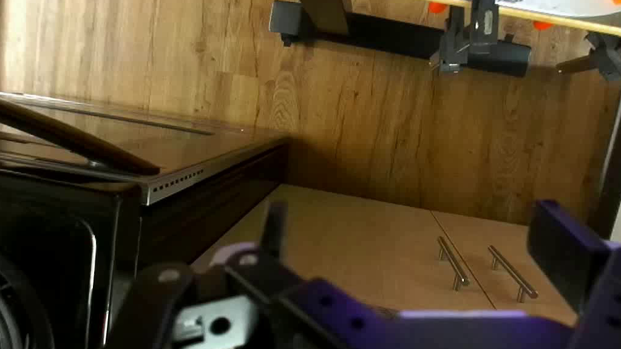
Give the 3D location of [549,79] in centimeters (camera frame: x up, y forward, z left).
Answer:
(26.3, 120.7, -66.1)

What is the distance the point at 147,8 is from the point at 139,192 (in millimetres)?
1056

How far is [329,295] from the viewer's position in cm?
9.3

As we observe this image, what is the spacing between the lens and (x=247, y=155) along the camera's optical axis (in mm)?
828

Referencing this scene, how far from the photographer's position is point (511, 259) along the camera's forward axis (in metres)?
0.798

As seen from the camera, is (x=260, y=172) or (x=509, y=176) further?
(x=509, y=176)

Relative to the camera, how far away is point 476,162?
126.5 centimetres

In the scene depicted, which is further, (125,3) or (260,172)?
(125,3)

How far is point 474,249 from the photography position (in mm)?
852

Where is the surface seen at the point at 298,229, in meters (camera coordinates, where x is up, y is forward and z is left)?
(-0.102, 0.827, 0.022)

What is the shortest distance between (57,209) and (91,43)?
1122mm

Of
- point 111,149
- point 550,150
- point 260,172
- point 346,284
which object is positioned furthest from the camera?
point 550,150

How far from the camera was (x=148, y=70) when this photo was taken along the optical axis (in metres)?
1.336

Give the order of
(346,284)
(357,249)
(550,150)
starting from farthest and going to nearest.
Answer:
(550,150) > (357,249) > (346,284)

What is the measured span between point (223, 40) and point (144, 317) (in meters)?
1.287

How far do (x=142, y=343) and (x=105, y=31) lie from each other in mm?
1440

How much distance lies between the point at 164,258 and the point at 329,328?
44.9cm

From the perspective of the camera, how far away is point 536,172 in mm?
1252

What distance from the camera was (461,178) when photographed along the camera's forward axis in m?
1.276

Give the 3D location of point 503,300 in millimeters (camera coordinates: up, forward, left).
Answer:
(-175, 608, -268)

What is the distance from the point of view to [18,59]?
137.8 centimetres

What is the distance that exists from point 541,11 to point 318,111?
920 mm

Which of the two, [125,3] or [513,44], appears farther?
[125,3]
